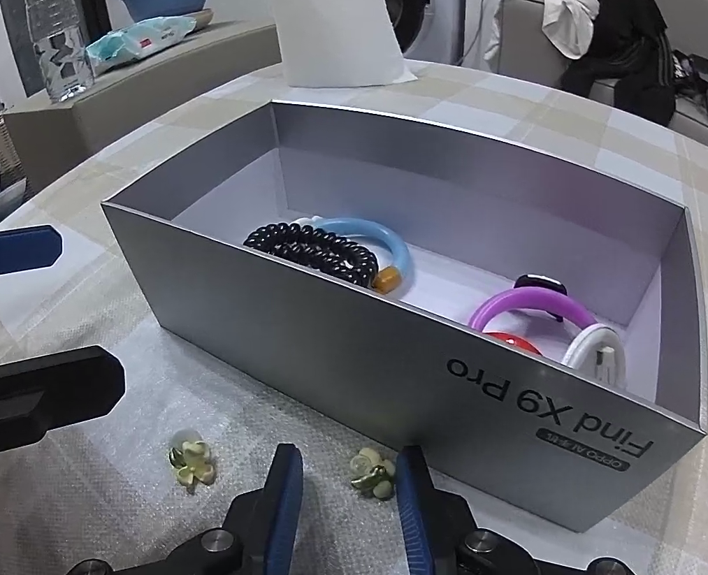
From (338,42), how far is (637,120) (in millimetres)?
320

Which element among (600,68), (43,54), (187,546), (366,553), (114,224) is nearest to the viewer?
(187,546)

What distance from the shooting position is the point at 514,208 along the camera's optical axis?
158mm

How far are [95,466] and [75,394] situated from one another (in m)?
0.06

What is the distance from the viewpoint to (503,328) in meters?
0.16

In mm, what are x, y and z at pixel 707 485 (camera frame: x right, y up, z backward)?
(129, -65, -103)

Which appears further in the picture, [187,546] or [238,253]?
[238,253]

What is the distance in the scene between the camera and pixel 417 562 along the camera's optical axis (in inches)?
2.94

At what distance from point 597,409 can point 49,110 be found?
560mm

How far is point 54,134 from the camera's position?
0.40m

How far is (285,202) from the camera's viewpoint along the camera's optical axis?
221mm

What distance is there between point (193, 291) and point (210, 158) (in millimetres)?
67

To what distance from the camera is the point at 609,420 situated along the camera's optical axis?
0.07m

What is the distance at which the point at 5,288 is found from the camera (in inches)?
8.06

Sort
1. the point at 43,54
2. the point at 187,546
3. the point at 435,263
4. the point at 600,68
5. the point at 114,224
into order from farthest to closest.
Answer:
the point at 600,68
the point at 43,54
the point at 435,263
the point at 114,224
the point at 187,546

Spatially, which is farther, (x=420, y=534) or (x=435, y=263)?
(x=435, y=263)

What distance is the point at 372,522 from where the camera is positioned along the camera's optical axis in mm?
110

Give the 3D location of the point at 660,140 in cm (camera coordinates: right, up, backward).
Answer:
(30.3, 16.0, -33.3)

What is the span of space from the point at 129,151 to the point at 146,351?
24.9 cm

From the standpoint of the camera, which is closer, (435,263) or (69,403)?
(69,403)

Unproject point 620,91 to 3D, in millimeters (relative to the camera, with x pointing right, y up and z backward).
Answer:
(625, 493, -810)

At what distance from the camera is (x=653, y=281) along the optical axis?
0.13m

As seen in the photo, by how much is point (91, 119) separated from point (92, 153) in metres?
0.04
